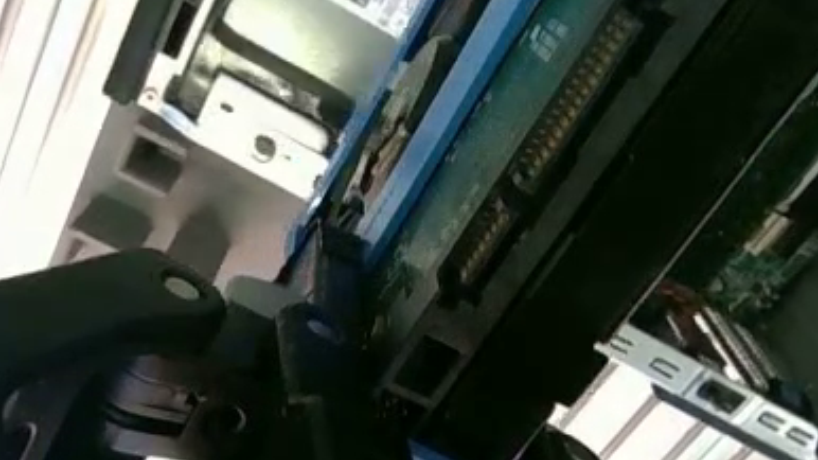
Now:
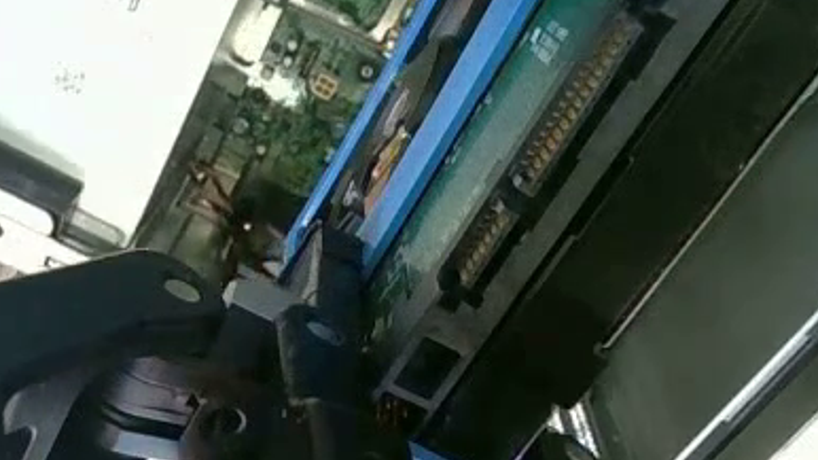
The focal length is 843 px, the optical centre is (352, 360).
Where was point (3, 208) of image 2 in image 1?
[278, 124]
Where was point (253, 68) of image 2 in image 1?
hidden
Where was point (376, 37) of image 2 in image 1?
out of view
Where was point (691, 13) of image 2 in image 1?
moved
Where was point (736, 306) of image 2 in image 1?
out of view
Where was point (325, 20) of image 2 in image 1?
out of view
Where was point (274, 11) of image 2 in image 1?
out of view
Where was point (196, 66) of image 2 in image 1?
out of view
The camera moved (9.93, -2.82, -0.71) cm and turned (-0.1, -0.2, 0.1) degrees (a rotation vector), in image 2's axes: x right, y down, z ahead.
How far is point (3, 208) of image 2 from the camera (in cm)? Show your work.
Match in image 1: (278, 124)
Lens distortion: small
Without the rotation = (278, 124) rotated by (0.1, 0.2, -0.1) degrees = (281, 123)
Shift in x = 281 - 3 = 278 px
Pixels from centre = 281 - 352 = -71 px
Depth = (focal length * move right - pixels from centre * move ahead) / shift = (843 * 9.93 - (-71) * (-0.71)) / 278 = (8370.99 - 50.41) / 278 = 8320.58 / 278 = 29.9 cm
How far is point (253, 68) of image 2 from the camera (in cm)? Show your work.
Match in image 1: hidden, so can't triangulate
Depth by eye ~ 41.5 cm
